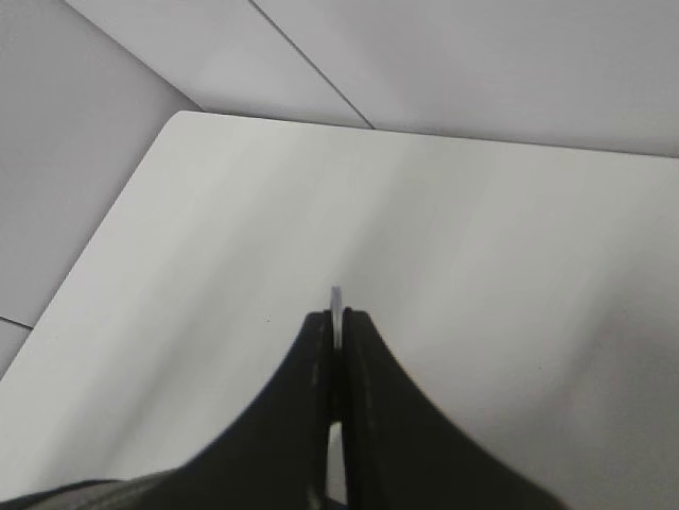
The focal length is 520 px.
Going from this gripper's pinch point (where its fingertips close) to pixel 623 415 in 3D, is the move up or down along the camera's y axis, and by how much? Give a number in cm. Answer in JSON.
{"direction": "down", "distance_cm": 4.2}

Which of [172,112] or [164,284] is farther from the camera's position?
[172,112]

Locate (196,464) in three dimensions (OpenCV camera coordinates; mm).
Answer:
(-18, 28, 65)

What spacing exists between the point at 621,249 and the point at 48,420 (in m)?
0.523

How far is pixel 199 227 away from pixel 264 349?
0.595 ft

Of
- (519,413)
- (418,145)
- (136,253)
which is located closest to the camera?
(519,413)

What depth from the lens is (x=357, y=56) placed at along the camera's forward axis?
298 millimetres

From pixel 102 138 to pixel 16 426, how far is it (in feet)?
1.100

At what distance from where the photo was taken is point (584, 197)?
0.247 metres

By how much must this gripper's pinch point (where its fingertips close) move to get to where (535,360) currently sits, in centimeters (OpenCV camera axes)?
(8.5, 2.9, 10.6)

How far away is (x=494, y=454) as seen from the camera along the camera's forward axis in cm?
22.1

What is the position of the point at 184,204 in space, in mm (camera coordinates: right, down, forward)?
(-161, -31, 533)

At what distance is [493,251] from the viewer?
0.266 m

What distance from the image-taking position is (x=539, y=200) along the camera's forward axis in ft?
0.861

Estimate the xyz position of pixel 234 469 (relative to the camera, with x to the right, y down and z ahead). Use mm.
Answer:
(-13, 28, 63)

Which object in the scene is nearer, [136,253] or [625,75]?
[625,75]

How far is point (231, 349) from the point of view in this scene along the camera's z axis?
14.58 inches

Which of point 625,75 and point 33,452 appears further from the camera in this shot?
point 33,452

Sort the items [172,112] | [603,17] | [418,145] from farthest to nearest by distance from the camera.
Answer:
[172,112], [418,145], [603,17]

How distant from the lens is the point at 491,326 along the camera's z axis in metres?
0.248

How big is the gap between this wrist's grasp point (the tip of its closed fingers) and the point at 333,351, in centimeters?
2.4

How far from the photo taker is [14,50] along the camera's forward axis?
0.562m

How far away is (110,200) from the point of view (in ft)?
2.183

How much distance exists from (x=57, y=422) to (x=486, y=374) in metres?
0.432

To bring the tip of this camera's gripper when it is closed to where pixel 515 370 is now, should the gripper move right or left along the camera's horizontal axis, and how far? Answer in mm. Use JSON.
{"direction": "right", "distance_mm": 78}

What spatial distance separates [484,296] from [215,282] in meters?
0.241
